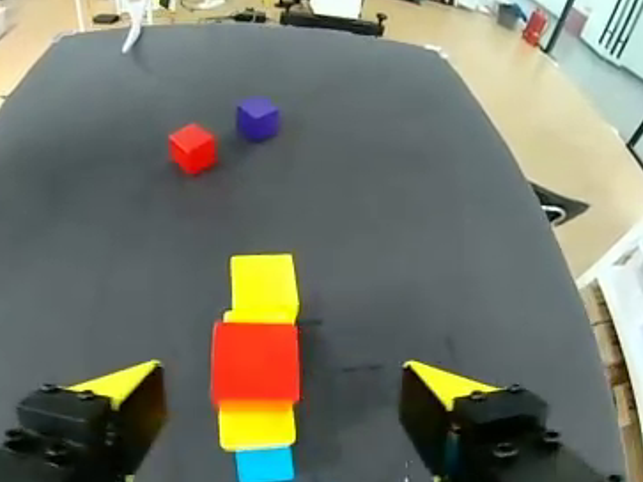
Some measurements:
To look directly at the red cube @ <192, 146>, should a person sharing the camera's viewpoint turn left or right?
left
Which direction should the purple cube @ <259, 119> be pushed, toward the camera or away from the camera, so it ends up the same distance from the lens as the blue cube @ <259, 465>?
toward the camera
